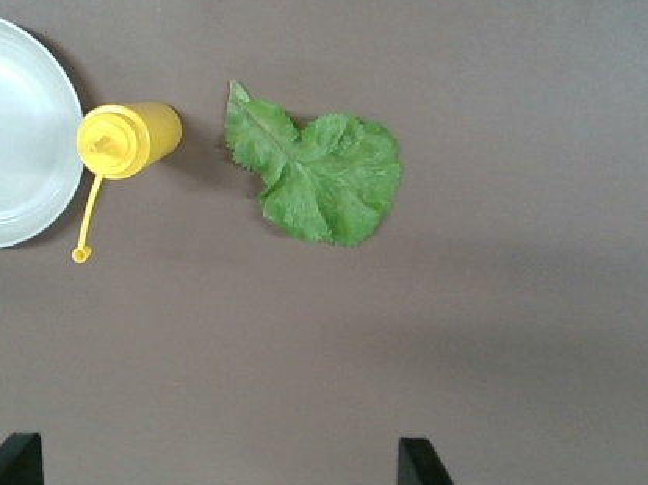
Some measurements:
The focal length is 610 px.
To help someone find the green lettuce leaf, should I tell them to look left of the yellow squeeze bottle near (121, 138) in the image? no
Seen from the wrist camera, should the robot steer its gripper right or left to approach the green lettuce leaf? right
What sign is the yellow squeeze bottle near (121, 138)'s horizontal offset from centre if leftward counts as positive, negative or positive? positive
